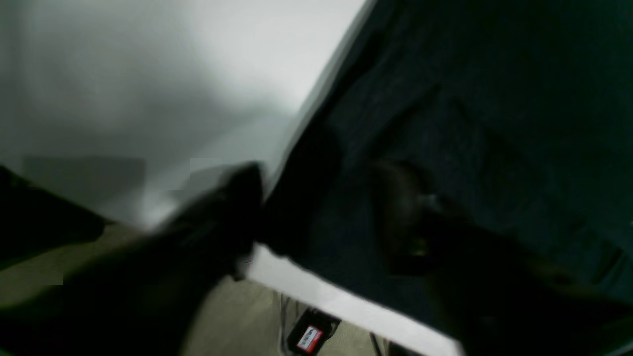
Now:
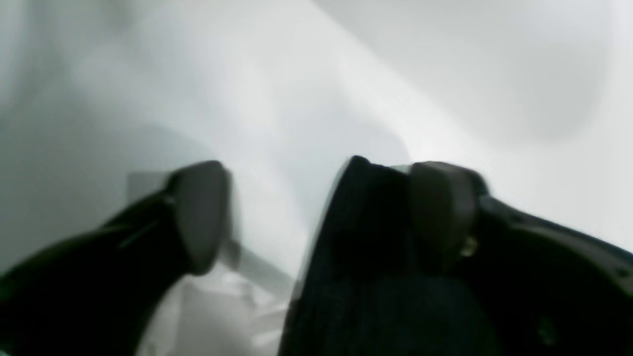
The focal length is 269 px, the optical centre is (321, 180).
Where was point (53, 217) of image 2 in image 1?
out of view
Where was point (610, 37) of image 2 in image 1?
out of view
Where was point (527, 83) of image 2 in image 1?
out of view
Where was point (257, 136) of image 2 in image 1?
out of view
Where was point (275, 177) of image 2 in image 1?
out of view
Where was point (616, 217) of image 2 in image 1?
out of view
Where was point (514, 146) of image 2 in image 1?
out of view
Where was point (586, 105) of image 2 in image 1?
out of view
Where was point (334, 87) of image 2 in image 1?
out of view
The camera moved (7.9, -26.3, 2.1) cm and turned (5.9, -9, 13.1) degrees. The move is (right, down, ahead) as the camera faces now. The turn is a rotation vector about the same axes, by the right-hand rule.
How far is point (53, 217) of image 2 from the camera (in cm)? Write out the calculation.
Match in image 1: out of view, so can't triangulate
Depth ≈ 12.1 cm
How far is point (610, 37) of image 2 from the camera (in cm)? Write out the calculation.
Match in image 1: out of view, so can't triangulate
Depth ≈ 13.1 cm
